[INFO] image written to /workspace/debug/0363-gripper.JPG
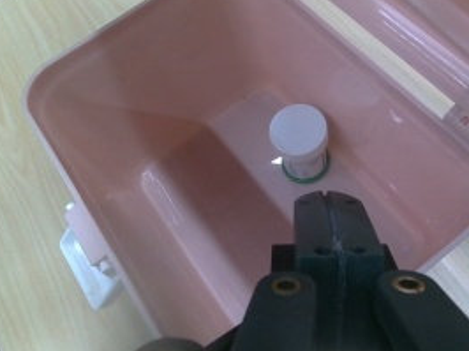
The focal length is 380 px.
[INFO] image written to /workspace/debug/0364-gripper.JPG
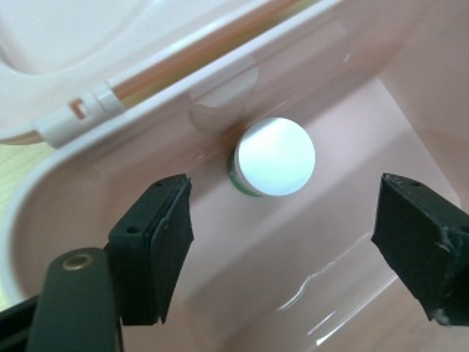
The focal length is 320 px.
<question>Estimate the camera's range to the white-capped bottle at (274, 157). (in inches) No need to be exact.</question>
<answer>6</answer>
